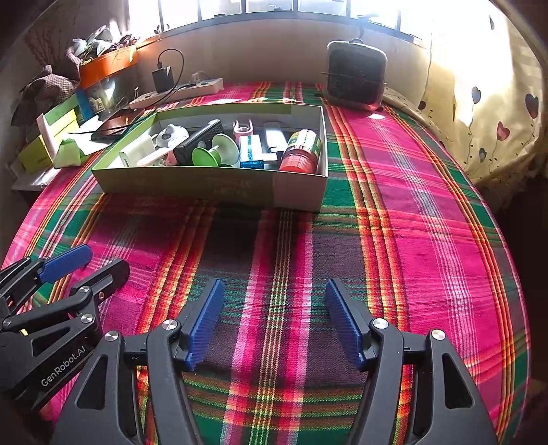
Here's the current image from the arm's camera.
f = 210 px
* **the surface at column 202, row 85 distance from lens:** 38.3 centimeters
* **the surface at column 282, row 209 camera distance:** 16.4 centimeters
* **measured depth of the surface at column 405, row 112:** 35.8 centimeters
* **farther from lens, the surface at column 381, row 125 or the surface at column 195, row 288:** The surface at column 381, row 125
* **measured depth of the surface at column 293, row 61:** 42.7 centimeters
